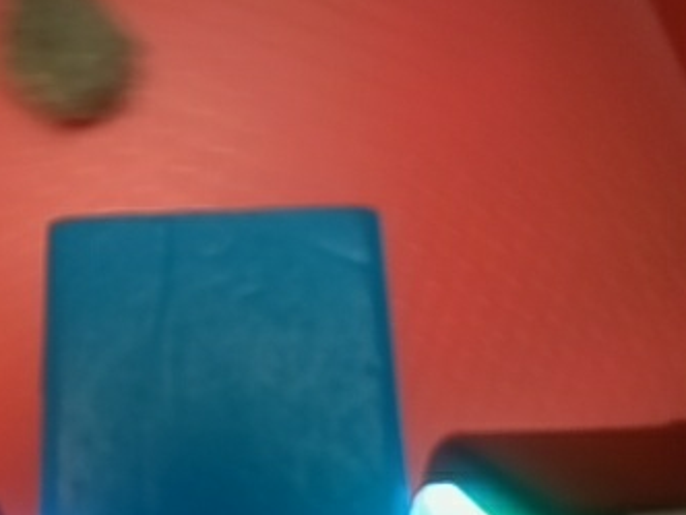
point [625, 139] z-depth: 23.1 cm
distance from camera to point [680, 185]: 23.7 cm
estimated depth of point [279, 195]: 19.5 cm
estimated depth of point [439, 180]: 21.1 cm
